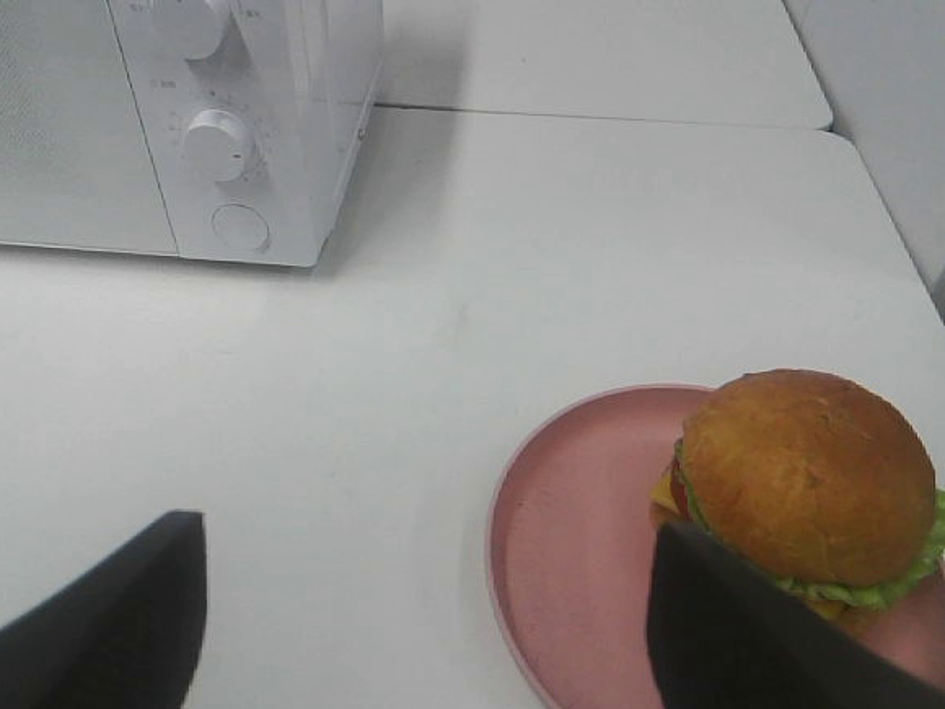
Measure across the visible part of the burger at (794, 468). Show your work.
Real size ≈ 10.8 cm
Endpoints: (703, 407), (940, 566)
Apparent size = √((940 - 703)² + (566 - 407)²) = 285 px
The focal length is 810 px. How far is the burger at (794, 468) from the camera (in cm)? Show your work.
Distance from the camera = focal length × real size / apparent size = 810 × 10.8 / 285 = 30.7 cm
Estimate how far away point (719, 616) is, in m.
0.100
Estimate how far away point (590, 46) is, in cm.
75.9
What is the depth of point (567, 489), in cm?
39.9
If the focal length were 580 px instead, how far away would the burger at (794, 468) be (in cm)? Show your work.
Distance from the camera = focal length × real size / apparent size = 580 × 10.8 / 285 = 22.0 cm
